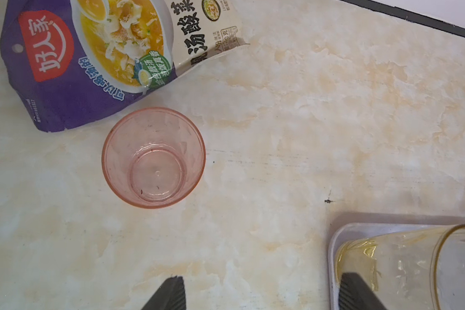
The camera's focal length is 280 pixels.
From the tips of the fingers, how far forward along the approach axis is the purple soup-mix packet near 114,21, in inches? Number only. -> 10.2
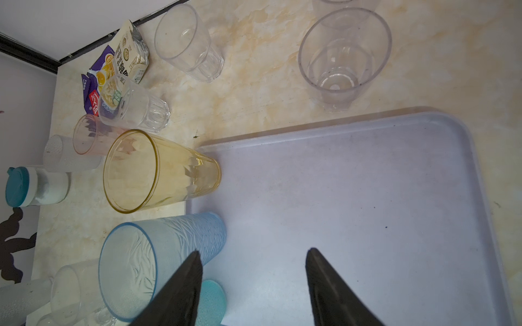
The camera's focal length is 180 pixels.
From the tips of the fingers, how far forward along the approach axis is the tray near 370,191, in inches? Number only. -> 4.8
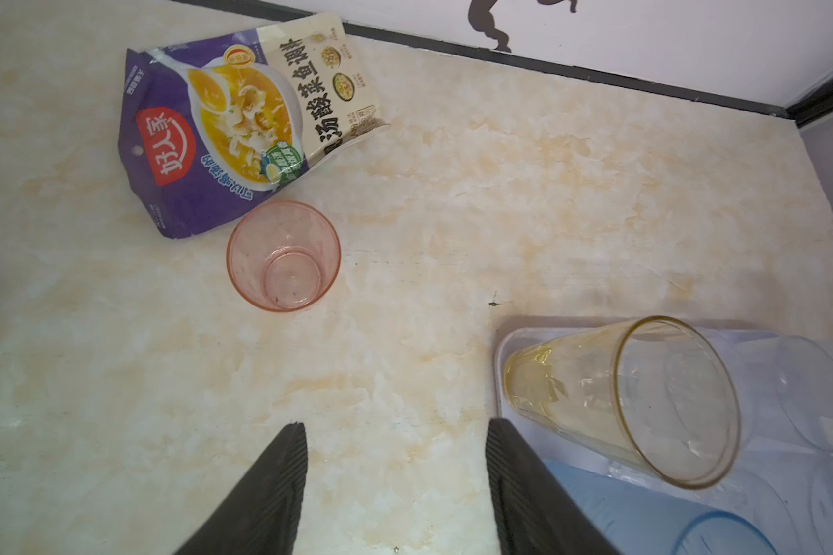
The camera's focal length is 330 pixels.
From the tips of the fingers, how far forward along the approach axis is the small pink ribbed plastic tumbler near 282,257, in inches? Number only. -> 8.0
